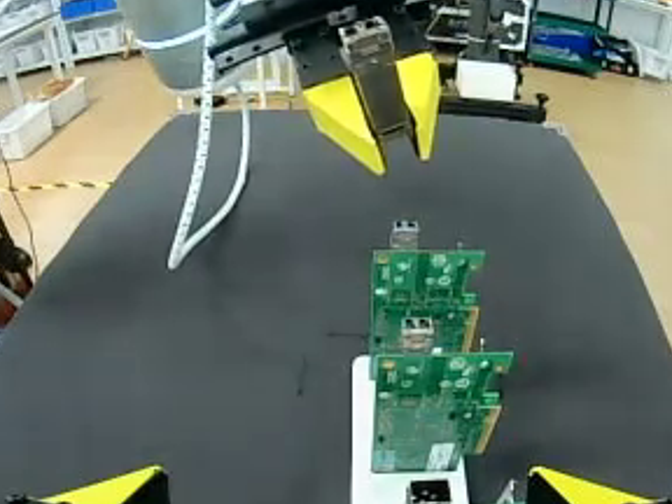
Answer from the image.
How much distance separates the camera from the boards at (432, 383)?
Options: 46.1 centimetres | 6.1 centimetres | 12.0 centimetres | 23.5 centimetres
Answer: 23.5 centimetres
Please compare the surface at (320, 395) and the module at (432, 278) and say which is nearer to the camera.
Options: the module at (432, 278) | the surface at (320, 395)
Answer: the module at (432, 278)
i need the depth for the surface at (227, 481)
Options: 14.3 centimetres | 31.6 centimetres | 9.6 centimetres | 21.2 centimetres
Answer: 31.6 centimetres
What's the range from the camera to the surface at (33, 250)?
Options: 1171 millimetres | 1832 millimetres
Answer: 1832 millimetres
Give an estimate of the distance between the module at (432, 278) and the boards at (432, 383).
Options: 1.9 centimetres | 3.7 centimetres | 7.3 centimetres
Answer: 7.3 centimetres
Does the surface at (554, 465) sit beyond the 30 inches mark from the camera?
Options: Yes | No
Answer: No
